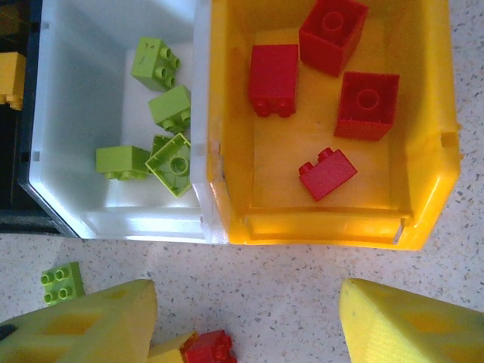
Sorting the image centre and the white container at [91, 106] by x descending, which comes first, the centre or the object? the centre
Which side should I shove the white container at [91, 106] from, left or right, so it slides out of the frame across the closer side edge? right
